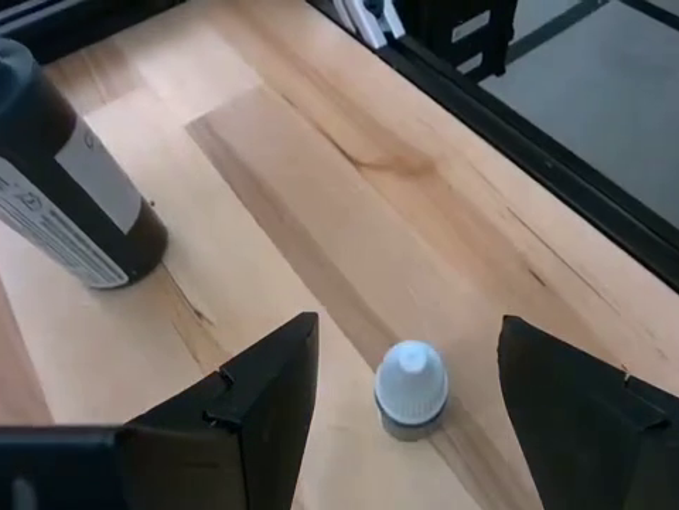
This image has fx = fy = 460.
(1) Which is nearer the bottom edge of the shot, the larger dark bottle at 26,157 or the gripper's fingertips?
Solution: the gripper's fingertips
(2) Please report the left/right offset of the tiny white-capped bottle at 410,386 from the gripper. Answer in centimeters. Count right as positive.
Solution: -0.2
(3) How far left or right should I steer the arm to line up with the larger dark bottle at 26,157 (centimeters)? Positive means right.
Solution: -9.7
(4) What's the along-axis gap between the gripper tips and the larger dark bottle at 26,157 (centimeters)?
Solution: 1.8
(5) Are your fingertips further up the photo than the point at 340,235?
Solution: no
